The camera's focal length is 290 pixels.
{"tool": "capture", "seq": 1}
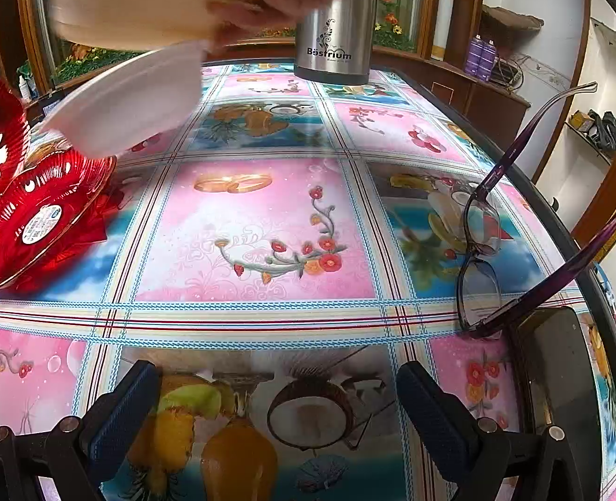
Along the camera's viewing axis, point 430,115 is 0.346 metres out.
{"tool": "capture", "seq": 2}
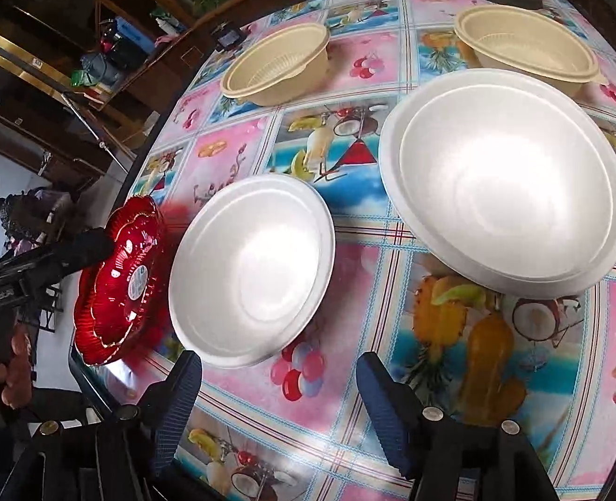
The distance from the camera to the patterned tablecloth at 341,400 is 0.159 metres.
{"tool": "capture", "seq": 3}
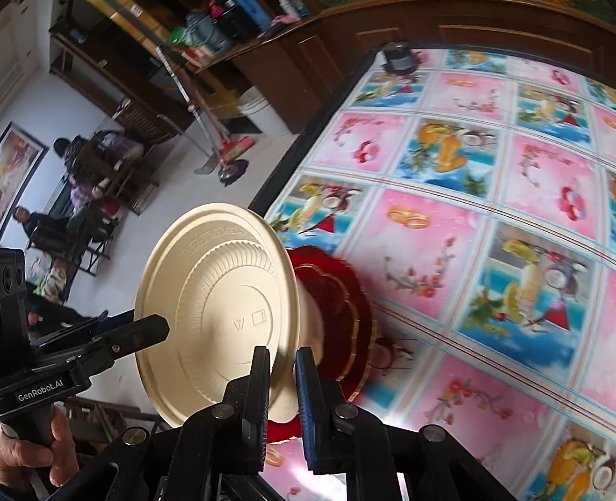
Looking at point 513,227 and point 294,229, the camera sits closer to point 513,227.
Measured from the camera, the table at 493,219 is 0.265 metres away.
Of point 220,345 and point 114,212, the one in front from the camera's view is point 220,345.
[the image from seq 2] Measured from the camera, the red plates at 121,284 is 0.313 metres away.
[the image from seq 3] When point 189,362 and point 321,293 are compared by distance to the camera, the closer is point 189,362.
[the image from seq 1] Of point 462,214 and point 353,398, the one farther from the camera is point 462,214.
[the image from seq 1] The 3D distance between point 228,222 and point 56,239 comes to 0.122 metres.
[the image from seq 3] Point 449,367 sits 0.222 metres from the camera.
